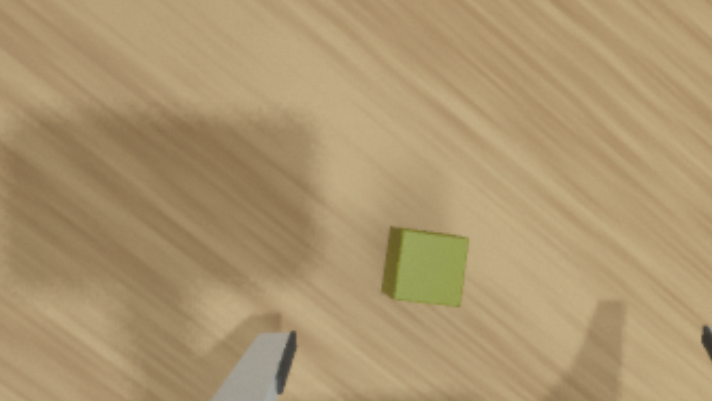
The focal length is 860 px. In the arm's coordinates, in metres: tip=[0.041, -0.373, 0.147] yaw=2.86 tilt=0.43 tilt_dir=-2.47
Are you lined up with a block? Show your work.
Block: at (425, 267)
Spot straight below the gripper: (442, 305)
Error right in the image ~ -0.008 m
Error up in the image ~ 0.011 m
Image right, in the arm's axes = (cos(yaw), sin(yaw)) = (cos(2.86), sin(2.86)) = (-0.961, 0.278)
Image up, in the arm's axes = (-sin(yaw), cos(yaw)) = (-0.278, -0.961)
Move = error right * image right + error up * image up = -0.008 * (-0.961, 0.278) + 0.011 * (-0.278, -0.961) = (0.005, -0.013) m
Target = tip + move = (0.041, -0.373) + (0.005, -0.013) = (0.046, -0.386) m
Length of the move = sqrt(0.005**2 + (-0.013)**2) = 0.014 m
Lined up (within 0.02 m)? 0.014 < 0.02, so yes
